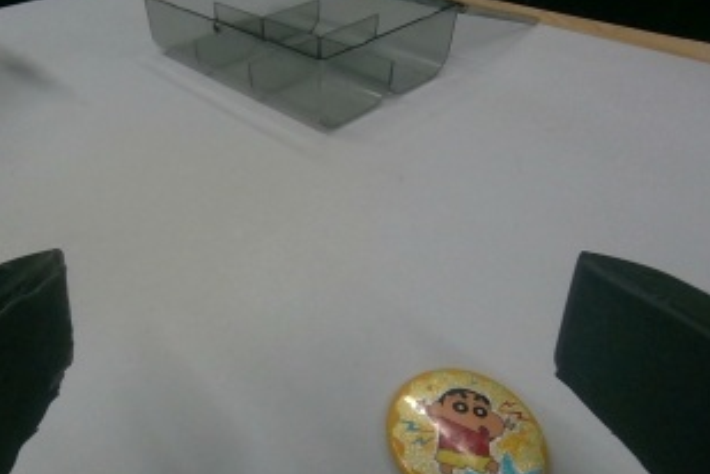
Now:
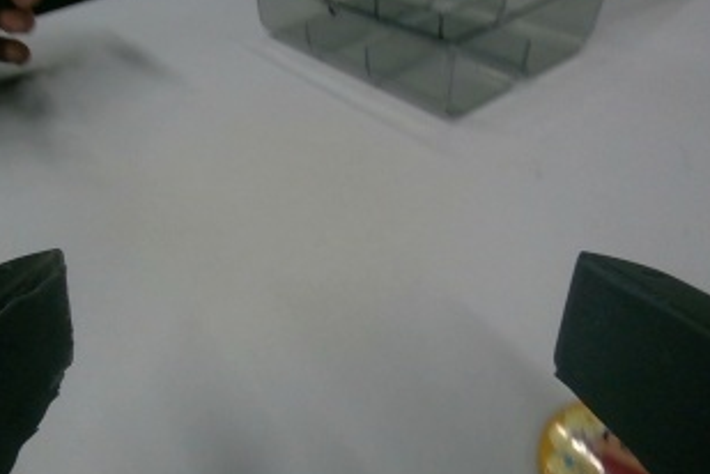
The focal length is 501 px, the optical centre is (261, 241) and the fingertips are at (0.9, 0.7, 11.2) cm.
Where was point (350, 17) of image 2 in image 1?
[235, 36]
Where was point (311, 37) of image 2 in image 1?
[200, 55]
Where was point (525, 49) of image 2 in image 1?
[390, 70]
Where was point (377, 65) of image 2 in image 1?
[261, 82]
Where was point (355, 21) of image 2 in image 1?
[240, 40]
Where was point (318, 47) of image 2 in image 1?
[206, 64]
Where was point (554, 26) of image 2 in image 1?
[415, 51]
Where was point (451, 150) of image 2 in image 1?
[329, 159]
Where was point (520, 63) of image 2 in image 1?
[387, 82]
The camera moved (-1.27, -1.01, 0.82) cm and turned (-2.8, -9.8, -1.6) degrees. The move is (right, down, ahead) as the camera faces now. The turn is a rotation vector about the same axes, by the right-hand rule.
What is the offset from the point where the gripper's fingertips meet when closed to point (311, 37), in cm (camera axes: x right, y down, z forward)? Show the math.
Same point in image 1: (200, 55)
Lens distortion: small
Without the rotation = (200, 55) rotated by (2.8, 9.8, 1.6) degrees = (291, 27)
Disparity in x = 291 − 311 = -20 px
Pixels from centre = 291 − 261 = 30 px
Depth = (focal length × move right − pixels from centre × move ahead) / disparity = (501 × (-1.27) − 30 × 0.82) / (-20) = (-636.27 − 24.6) / (-20) = -660.87 / (-20) = 33.0 cm
Right of the camera = (x − centre x) × depth / focal length = (311 − 261) × 33.0 / 501 = 3.3 cm
Down from the camera = (y − centre y) × depth / focal length = (37 − 241) × 33.0 / 501 = -13.4 cm
From the fingertips = (right, down, depth) − fingertips = (3.3, -13.4, 33.0) − (0.9, 0.7, 11.2) = (2.4, -14.1, 21.8) cm
Would the fingertips close on that exact spot? no
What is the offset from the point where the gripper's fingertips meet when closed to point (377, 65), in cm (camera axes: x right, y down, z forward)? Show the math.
Same point in image 1: (261, 82)
Lens distortion: small
Without the rotation = (261, 82) rotated by (2.8, 9.8, 1.6) degrees = (353, 53)
Disparity in x = 353 − 377 = -24 px
Pixels from centre = 353 − 261 = 92 px
Depth = (focal length × move right − pixels from centre × move ahead) / disparity = (501 × (-1.27) − 92 × 0.82) / (-24) = (-636.27 − 75.44) / (-24) = -711.71 / (-24) = 29.7 cm
Right of the camera = (x − centre x) × depth / focal length = (377 − 261) × 29.7 / 501 = 6.9 cm
Down from the camera = (y − centre y) × depth / focal length = (65 − 241) × 29.7 / 501 = -10.4 cm
From the fingertips = (right, down, depth) − fingertips = (6.9, -10.4, 29.7) − (0.9, 0.7, 11.2) = (6.0, -11.1, 18.5) cm
Would the fingertips close on that exact spot? no
